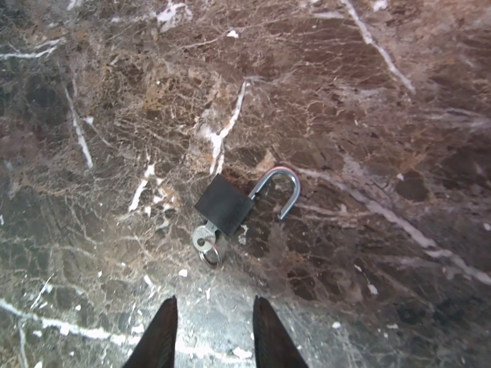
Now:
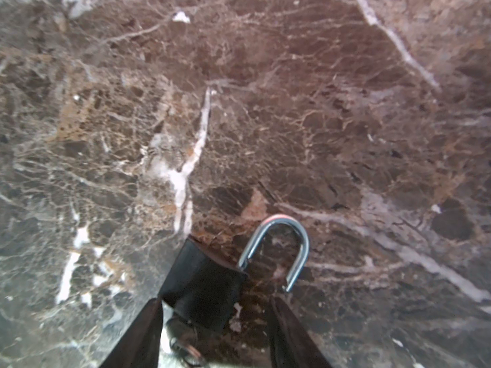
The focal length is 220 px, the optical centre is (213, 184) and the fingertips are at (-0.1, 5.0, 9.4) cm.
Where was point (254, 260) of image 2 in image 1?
[260, 198]
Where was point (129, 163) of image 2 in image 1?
[186, 127]
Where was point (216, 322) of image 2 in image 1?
[229, 229]
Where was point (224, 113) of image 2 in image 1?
[253, 98]
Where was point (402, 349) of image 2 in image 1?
[360, 273]
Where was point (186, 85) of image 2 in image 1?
[230, 78]
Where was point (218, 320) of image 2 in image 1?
[230, 228]
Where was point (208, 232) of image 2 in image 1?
[232, 176]
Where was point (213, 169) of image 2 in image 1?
[241, 135]
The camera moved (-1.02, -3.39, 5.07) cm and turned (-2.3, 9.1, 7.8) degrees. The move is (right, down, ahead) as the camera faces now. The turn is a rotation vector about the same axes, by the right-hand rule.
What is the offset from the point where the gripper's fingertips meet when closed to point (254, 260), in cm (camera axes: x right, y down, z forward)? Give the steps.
In image 1: (260, 198)
Lens distortion: small
With the camera's turn undone = (260, 198) rotated by (2.3, -9.1, -7.8) degrees = (225, 185)
Disparity in y = 185 - 260 = -75 px
Pixels from centre = 185 - 184 = 1 px
Depth = (focal length × move down - pixels from centre × move ahead) / disparity = (220 × (-3.39) - 1 × 5.07) / (-75) = (-745.8 - 5.07) / (-75) = -750.87 / (-75) = 10.0 cm
Right of the camera ≈ 1.9 cm
Down from the camera ≈ 3.3 cm
Offset = (right, down, depth) - fingertips = (1.9, 3.3, 10.0) - (-0.1, 5.0, 9.4) = (2.0, -1.7, 0.6) cm
Would closing now pinch that exact spot? maybe
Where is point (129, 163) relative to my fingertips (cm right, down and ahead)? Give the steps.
In image 1: (186, 127)
Lens distortion: small, but non-square pixels can throw off triangulation
Estimated depth ≈ 11.5 cm
Right of the camera = (x - centre x) × depth / focal length = (129 - 213) × 11.5 / 220 = -4.4 cm
Down from the camera = (y - centre y) × depth / focal length = (163 - 184) × 11.5 / 220 = -1.1 cm
Offset = (right, down, depth) - fingertips = (-4.4, -1.1, 11.5) - (-0.1, 5.0, 9.4) = (-4.3, -6.1, 2.1) cm
Would closing now pinch that exact spot? no
